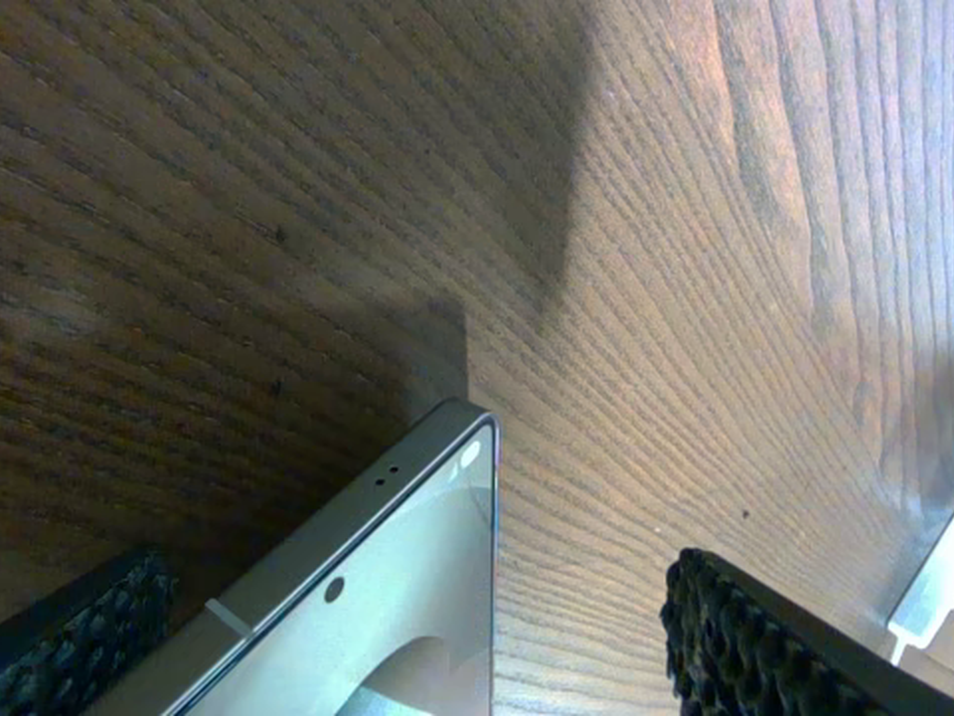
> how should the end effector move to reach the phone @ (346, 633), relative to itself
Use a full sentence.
From the current fingertip position, the phone is reached by moving 0.9 cm left, 0.2 cm down and 0.7 cm back.
